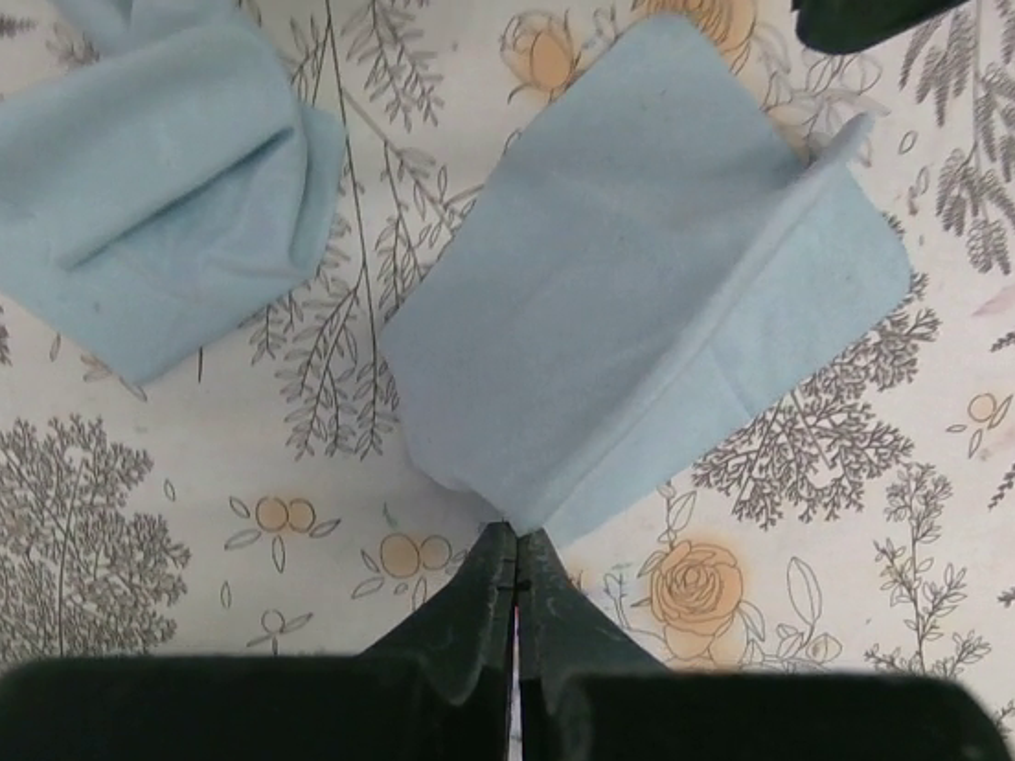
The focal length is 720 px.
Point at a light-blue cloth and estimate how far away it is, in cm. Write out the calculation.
Position in the image: (651, 271)
Edges: (433, 477), (785, 146)
Size in the image = sqrt((785 - 433)^2 + (477 - 146)^2) = 483 px
Actual size: about 11.9 cm
Distance from the camera = focal length * actual size / size in the image = 720 * 11.9 / 483 = 17.7 cm
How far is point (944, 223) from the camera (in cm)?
18.1
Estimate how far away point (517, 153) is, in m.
0.178
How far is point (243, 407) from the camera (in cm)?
19.0
